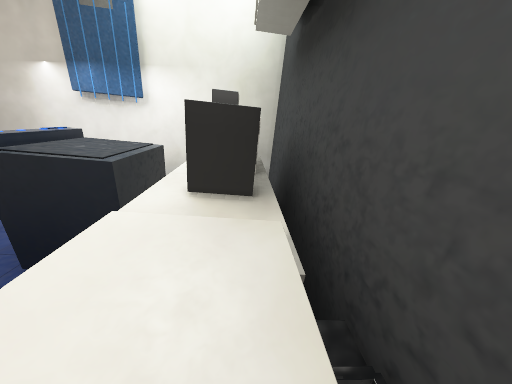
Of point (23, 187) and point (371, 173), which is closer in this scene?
point (371, 173)

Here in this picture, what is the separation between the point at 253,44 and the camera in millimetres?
1992

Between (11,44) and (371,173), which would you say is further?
(11,44)

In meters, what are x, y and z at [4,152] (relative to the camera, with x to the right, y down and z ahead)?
(-1.484, -0.233, 1.109)

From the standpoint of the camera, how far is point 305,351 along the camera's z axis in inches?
10.08

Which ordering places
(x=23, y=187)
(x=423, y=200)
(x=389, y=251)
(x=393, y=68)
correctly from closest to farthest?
(x=423, y=200)
(x=389, y=251)
(x=393, y=68)
(x=23, y=187)

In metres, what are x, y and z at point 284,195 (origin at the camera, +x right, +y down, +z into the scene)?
(0.235, 0.029, 1.550)

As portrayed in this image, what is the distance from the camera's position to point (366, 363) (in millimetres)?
497

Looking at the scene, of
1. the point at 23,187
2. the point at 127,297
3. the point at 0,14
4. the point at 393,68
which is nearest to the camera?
the point at 127,297

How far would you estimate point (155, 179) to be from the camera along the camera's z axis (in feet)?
5.757

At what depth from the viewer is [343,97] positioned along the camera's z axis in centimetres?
71.6

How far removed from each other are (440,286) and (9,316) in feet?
2.204

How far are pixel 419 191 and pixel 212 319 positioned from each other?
0.456 meters

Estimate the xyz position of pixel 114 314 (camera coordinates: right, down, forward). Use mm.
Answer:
(-208, 180, 276)

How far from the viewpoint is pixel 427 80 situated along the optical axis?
0.385 meters

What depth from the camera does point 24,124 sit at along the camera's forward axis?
7.077 feet

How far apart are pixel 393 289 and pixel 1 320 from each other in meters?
0.684

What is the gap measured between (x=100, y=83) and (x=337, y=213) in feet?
8.575

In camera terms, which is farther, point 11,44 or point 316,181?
point 11,44

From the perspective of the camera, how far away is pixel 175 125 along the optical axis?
88.29 inches

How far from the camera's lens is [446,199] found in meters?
0.334

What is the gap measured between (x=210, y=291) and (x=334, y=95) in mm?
848

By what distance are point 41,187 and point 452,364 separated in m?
1.918
